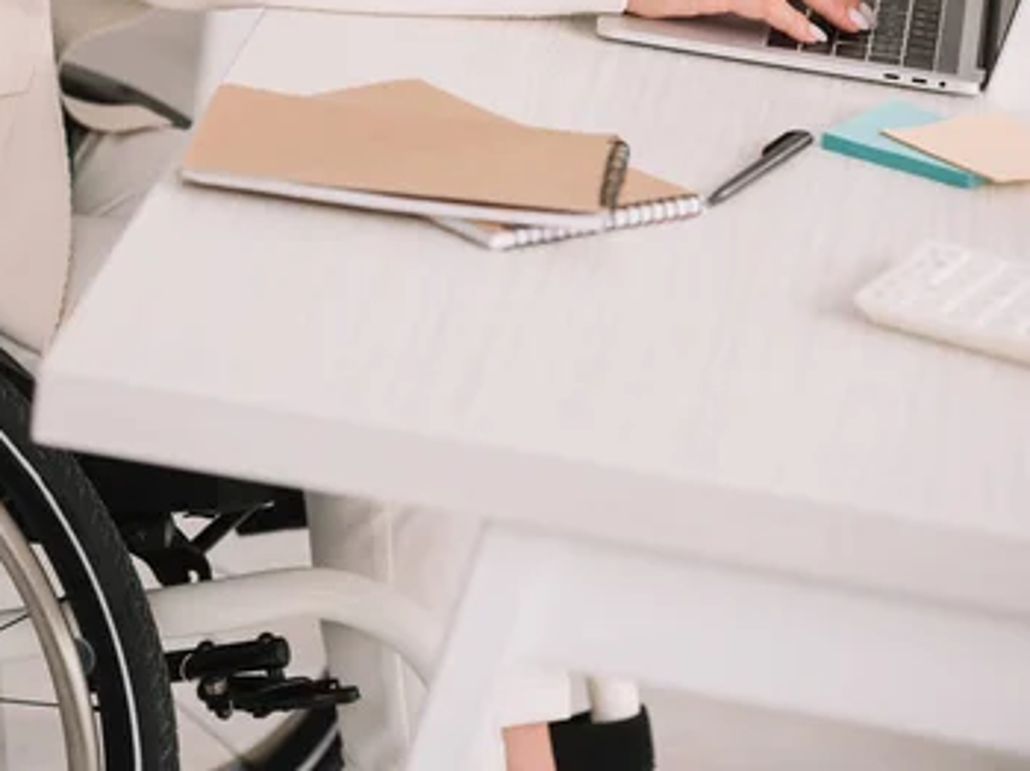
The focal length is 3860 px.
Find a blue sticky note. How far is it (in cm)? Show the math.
Location: (890, 148)
Edges: (840, 125), (984, 180)
Apparent size = √((984 − 840)² + (180 − 125)²) = 154 px
Real size ≈ 8.3 cm
Depth = focal length × real size ÷ apparent size = 3860 × 8.3 ÷ 154 = 208.0 cm
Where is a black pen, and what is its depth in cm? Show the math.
Location: (763, 163)
Edges: (707, 204), (810, 133)
Apparent size = √((810 − 707)² + (204 − 133)²) = 125 px
Real size ≈ 6.6 cm
Depth = focal length × real size ÷ apparent size = 3860 × 6.6 ÷ 125 = 203.8 cm
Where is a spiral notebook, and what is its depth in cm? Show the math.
Location: (419, 163)
Edges: (195, 133), (672, 198)
Apparent size = √((672 − 195)² + (198 − 133)²) = 481 px
Real size ≈ 24.2 cm
Depth = focal length × real size ÷ apparent size = 3860 × 24.2 ÷ 481 = 194.2 cm
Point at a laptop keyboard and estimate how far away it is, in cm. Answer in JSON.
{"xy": [893, 4], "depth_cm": 227.6}
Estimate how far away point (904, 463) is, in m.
1.743
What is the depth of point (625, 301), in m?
1.858
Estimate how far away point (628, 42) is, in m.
2.178
